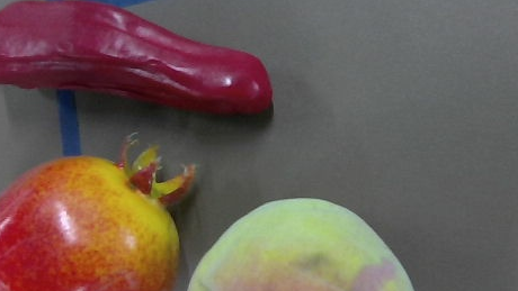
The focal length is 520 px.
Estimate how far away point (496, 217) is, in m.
0.214
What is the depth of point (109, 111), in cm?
25.4
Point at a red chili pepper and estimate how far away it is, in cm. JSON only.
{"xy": [59, 44], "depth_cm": 22.0}
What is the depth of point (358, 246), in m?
0.171
